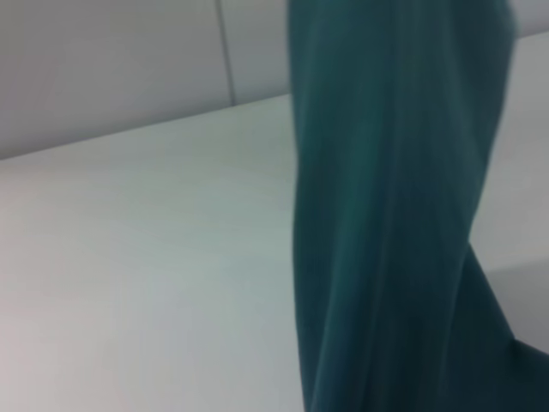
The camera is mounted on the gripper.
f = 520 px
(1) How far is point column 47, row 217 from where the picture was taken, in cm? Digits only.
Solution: 46.9
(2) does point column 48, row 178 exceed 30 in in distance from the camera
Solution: No
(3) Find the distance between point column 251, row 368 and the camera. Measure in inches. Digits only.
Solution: 11.7
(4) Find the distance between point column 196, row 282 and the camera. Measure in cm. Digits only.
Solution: 37.1
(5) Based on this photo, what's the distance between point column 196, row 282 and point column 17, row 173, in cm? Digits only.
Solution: 29.7
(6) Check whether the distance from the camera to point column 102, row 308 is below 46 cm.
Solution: Yes
